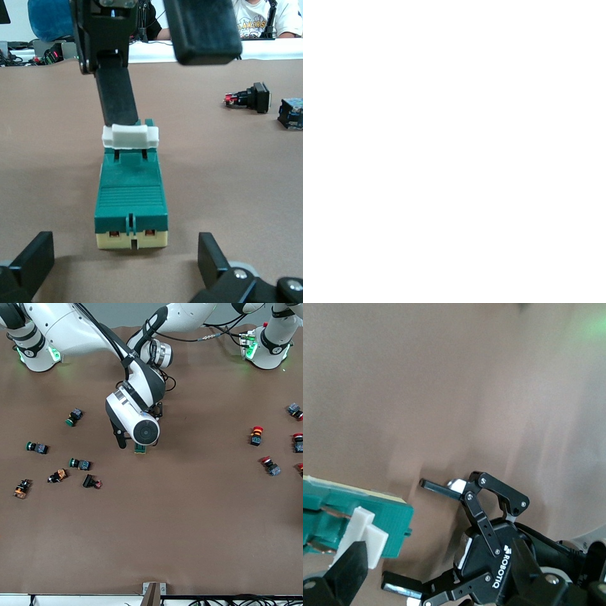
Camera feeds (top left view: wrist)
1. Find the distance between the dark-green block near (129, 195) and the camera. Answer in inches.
6.1 inches
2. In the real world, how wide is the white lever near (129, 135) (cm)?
1.8 centimeters
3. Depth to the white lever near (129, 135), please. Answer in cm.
18.5 centimeters
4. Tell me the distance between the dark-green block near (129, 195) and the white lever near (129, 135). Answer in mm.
50 millimeters
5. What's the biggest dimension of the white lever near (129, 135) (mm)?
44 millimeters
